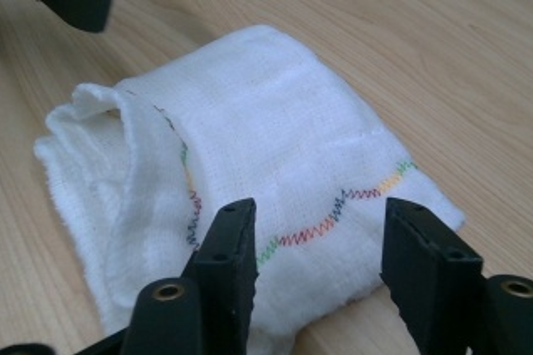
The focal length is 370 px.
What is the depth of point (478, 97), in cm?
22.2
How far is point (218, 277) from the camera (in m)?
0.070
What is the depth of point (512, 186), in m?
0.185
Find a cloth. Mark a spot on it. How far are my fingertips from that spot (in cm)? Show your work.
Where the fingertips would meet: pixel (318, 222), depth ≈ 11.2 cm
Cloth: pixel (238, 124), depth ≈ 16.1 cm
Ahead = object depth − fingertip depth = 16.1 − 11.2 = 4.9 cm
Right of the fingertips ≈ -3.1 cm
Down from the fingertips ≈ -4.0 cm
Total distance = √(ahead² + right² + down²) = √(4.9² + (-3.1)² + (-4.0)²) = 7.0 cm
